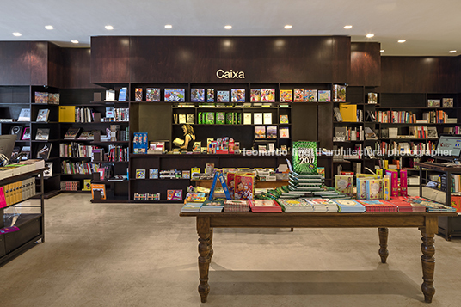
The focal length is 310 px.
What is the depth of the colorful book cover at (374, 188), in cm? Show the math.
Endpoints: (374, 178), (374, 199)
Real size ≈ 19.8 cm
Size in the image = 199 - 178 = 21 px
Distance = focal length · real size / size in the image = 310 · 19.8 / 21 = 292.3 cm
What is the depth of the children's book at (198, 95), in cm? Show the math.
Endpoints: (190, 95), (204, 95)
Real size ≈ 31.5 cm
Size in the image = 204 - 190 = 14 px
Distance = focal length · real size / size in the image = 310 · 31.5 / 14 = 697.5 cm
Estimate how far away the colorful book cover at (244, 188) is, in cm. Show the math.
Endpoints: (244, 174), (244, 200)
Real size ≈ 25.9 cm
Size in the image = 200 - 174 = 26 px
Distance = focal length · real size / size in the image = 310 · 25.9 / 26 = 308.8 cm
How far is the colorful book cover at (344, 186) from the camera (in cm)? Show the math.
Endpoints: (350, 175), (350, 196)
Real size ≈ 22.4 cm
Size in the image = 196 - 175 = 21 px
Distance = focal length · real size / size in the image = 310 · 22.4 / 21 = 330.7 cm
